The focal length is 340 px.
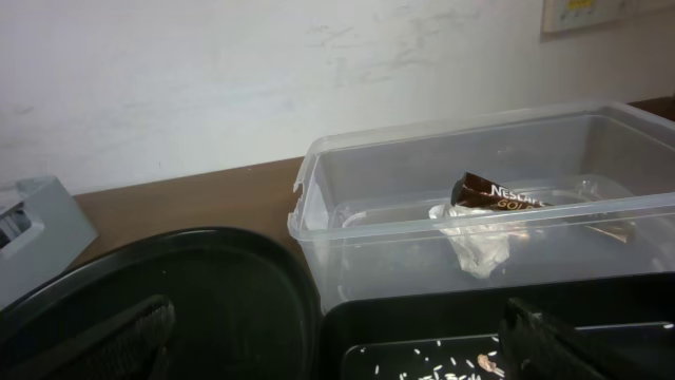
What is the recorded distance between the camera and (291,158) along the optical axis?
2.061 ft

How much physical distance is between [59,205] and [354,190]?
400 millimetres

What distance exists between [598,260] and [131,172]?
71.7 cm

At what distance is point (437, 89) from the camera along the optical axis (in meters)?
0.58

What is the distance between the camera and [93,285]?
1.288 ft

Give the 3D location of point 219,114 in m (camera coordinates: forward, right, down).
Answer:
(0.595, -0.199, -0.129)

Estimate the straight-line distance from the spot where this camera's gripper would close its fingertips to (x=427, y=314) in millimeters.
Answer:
188

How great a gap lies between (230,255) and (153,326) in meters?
0.32

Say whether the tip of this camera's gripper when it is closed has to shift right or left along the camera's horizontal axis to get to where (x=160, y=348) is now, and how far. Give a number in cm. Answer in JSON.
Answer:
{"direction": "left", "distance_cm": 4.5}

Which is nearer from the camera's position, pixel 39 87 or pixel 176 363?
pixel 176 363

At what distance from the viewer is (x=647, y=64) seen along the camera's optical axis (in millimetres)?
558

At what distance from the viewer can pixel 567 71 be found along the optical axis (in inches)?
22.18

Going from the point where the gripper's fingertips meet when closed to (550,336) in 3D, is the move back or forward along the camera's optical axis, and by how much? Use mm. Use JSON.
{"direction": "back", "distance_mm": 22}

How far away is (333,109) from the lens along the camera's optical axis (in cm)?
59.3

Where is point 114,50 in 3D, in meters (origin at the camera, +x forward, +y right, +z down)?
(0.543, -0.352, -0.222)

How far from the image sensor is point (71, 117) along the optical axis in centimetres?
59.5

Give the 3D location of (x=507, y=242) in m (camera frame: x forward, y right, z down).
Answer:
(0.281, 0.143, 0.044)

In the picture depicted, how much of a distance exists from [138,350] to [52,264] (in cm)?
47.8

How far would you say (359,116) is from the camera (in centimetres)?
59.9

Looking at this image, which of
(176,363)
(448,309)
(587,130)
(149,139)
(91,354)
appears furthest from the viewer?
(149,139)

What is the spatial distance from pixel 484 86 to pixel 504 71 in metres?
0.04

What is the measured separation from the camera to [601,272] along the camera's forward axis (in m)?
0.28

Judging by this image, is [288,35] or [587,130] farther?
[288,35]

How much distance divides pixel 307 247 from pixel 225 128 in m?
0.42

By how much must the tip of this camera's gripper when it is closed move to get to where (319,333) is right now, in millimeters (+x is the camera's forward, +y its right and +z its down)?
(161, -11, 73)

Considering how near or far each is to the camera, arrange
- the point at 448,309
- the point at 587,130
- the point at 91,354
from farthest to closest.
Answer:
the point at 587,130 > the point at 448,309 > the point at 91,354

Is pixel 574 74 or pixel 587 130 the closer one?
pixel 587 130
